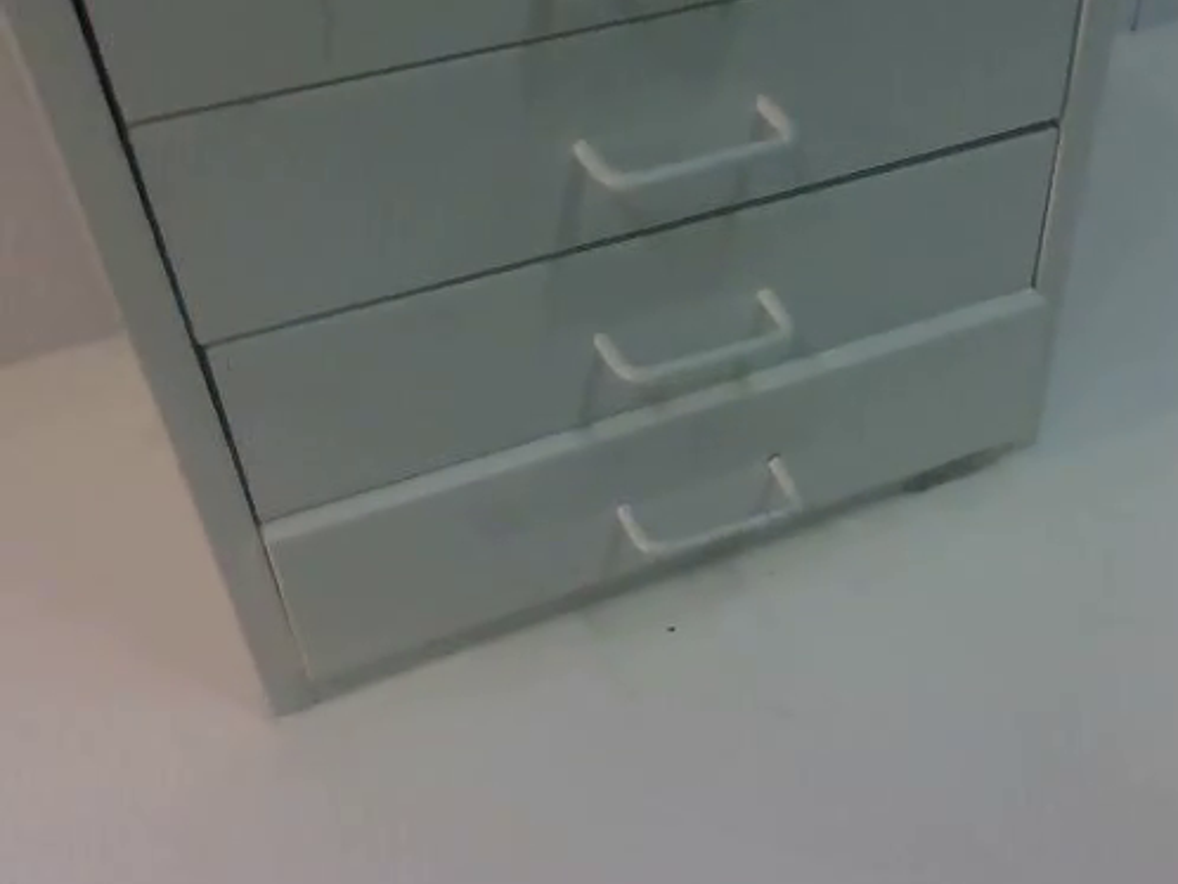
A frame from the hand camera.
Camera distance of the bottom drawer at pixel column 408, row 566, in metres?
Roughly 0.522 m from the viewpoint.
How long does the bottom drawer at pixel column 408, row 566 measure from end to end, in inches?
Probably 12.5 in.
